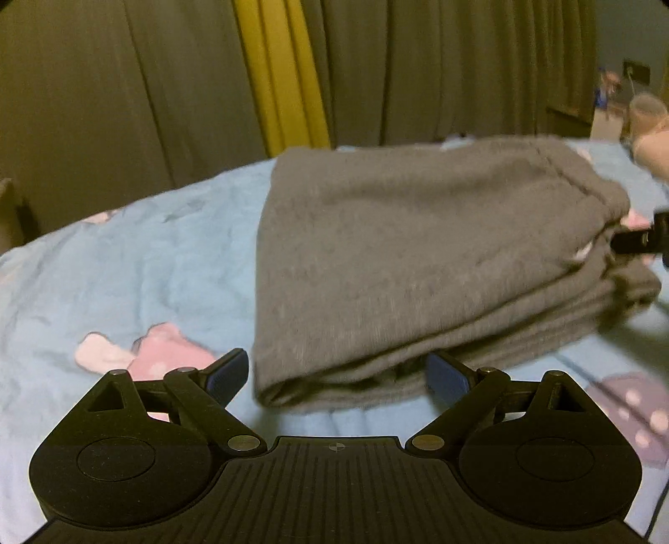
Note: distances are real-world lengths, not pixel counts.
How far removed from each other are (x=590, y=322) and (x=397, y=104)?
3.743ft

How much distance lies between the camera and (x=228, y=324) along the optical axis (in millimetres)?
216

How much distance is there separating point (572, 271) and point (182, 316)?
28.3 cm

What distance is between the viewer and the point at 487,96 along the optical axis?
39.82 inches

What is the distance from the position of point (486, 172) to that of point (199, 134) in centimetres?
111.2

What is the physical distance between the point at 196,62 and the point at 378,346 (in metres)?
1.190

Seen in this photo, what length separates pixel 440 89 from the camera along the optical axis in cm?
100.9

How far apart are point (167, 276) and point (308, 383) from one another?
0.652 ft

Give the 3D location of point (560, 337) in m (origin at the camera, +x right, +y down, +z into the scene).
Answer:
(0.148, 0.039, 0.158)

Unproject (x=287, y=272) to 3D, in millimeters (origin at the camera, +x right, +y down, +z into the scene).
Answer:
(-30, -4, 197)

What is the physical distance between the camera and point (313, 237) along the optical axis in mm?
216

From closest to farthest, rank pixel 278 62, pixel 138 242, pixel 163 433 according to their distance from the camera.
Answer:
pixel 163 433
pixel 138 242
pixel 278 62

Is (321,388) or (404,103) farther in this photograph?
(404,103)

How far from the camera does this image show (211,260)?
28.4 cm

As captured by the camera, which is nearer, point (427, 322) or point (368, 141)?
point (427, 322)

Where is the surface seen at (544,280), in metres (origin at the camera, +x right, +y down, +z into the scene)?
(0.116, 0.001, 0.140)

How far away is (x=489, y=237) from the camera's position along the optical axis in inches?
7.19

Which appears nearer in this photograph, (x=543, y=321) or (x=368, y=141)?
(x=543, y=321)

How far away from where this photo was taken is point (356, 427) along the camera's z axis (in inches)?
6.03

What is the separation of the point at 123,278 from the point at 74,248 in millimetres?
217

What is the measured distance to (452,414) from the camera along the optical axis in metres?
0.071

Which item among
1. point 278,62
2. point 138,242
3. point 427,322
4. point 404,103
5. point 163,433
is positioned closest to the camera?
point 163,433

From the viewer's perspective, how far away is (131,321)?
0.753ft
